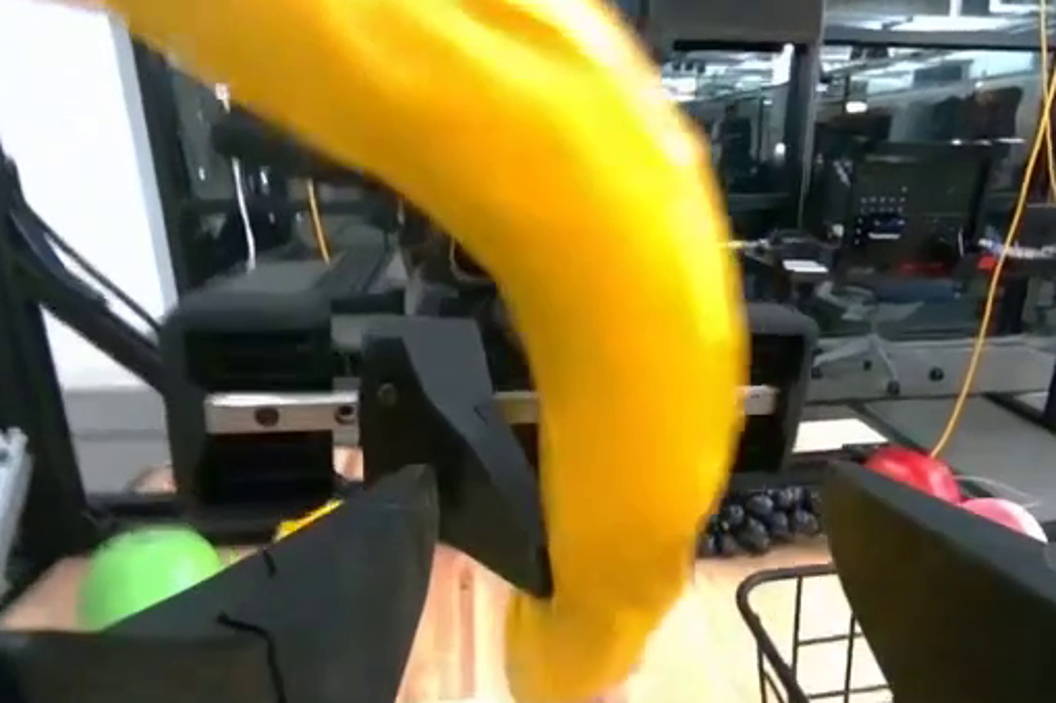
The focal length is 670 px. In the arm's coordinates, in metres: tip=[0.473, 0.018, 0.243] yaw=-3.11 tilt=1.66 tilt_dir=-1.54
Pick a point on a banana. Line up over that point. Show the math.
Banana: at (604, 351)
Going straight down, the gripper lands at: (638, 526)
Error right in the image ≈ -0.007 m
Error up in the image ≈ -0.003 m
Image right, in the arm's axes = (cos(yaw), sin(yaw)) = (cos(-3.11), sin(-3.11)) = (-1.000, -0.032)
Image up, in the arm's axes = (-sin(yaw), cos(yaw)) = (0.032, -1.000)
Move = error right × image right + error up × image up = -0.007 × (-1.000, -0.032) + (-0.003) × (0.032, -1.000) = (0.007, 0.003) m
Target = tip + move = (0.473, 0.018) + (0.007, 0.003) = (0.480, 0.021) m
Distance to move = √(0.007² + 0.003²) = 0.008 m
Lined up already (within 0.02 m)? 0.008 < 0.02, so yes
